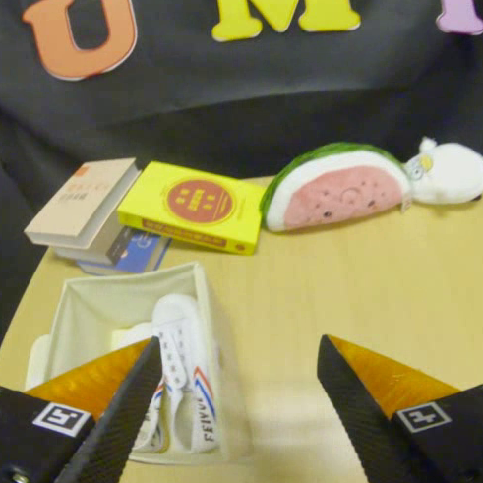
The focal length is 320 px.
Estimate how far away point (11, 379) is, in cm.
36.5
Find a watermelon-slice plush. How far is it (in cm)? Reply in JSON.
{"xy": [340, 184], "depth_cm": 53.7}
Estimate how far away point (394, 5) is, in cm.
55.2
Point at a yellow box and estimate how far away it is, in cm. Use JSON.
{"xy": [196, 207], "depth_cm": 58.4}
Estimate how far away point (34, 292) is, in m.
0.561
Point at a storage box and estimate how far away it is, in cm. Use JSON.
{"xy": [104, 302], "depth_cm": 39.3}
